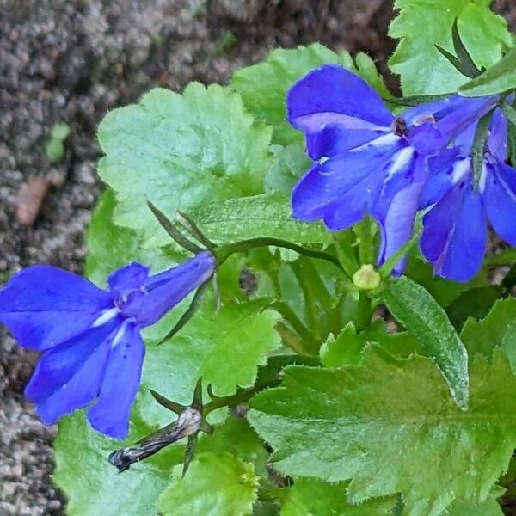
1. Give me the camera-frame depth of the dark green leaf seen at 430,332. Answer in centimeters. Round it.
Approximately 14cm.
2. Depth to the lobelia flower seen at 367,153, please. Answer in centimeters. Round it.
Roughly 13cm from the viewpoint.
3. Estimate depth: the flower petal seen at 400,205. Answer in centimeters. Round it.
Roughly 13cm from the viewpoint.
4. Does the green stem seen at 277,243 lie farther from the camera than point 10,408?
No.
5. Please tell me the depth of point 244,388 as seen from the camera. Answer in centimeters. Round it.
Estimated at 15cm.
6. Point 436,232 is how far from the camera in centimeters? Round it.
Roughly 14cm.
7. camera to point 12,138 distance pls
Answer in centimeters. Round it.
Looks like 21cm.
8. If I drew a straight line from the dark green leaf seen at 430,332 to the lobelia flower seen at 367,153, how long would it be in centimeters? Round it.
Best guess: 2cm.
